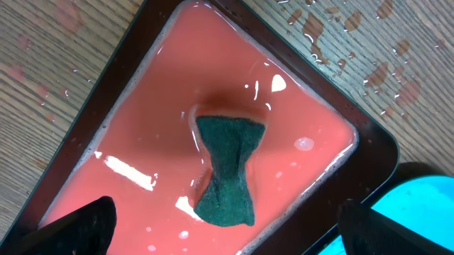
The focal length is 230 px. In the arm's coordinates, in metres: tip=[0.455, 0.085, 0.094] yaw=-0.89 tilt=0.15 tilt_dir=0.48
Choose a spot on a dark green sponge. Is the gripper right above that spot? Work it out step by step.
Dark green sponge: pixel (226, 170)
Going straight down, the gripper lands at: (223, 146)
Offset right in the image ~ 0.001 m
Offset up in the image ~ -0.019 m
Image right, in the arm's axes = (cos(yaw), sin(yaw)) = (cos(-0.89), sin(-0.89)) = (0.629, -0.777)
Image up, in the arm's axes = (-sin(yaw), cos(yaw)) = (0.777, 0.629)
Move = offset right * image right + offset up * image up = 0.001 * (0.629, -0.777) + (-0.019) * (0.777, 0.629) = (-0.014, -0.013) m
Goal = tip + move = (0.455, 0.085) + (-0.014, -0.013) = (0.441, 0.072) m
Distance to move = sqrt((-0.014)**2 + (-0.013)**2) = 0.019 m
Lined up (within 0.02 m)? 0.019 < 0.02, so yes
